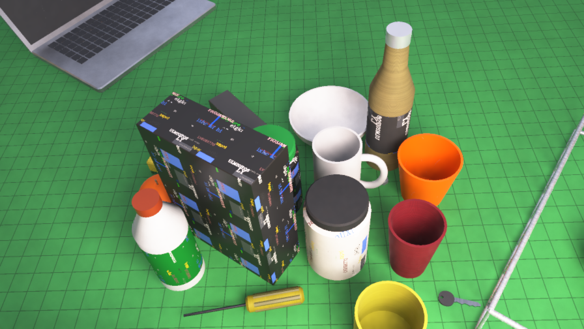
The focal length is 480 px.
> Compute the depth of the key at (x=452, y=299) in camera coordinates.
23.1 inches
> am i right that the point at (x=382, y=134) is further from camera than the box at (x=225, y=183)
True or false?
true
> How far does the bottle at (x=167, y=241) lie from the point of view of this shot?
21.2 inches
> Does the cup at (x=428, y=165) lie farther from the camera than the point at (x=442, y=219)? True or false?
true
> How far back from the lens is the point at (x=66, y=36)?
39.0 inches
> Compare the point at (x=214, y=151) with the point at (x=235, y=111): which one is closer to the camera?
the point at (x=214, y=151)
